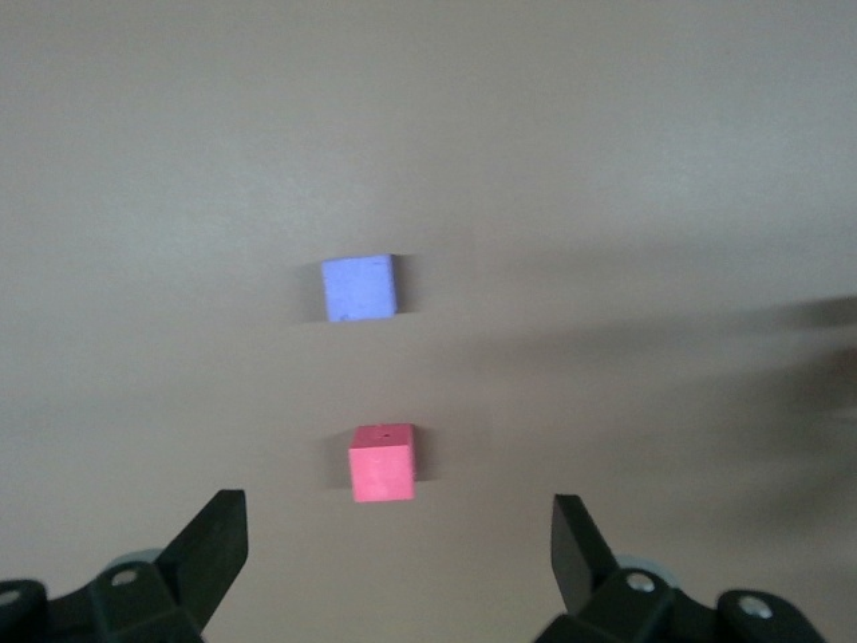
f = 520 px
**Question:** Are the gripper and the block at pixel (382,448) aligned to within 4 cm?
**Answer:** Nope

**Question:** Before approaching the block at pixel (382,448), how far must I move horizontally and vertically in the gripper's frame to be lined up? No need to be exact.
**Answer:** 4 cm to the left, 9 cm down

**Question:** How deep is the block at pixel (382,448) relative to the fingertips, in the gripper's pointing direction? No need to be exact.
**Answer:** 35 cm

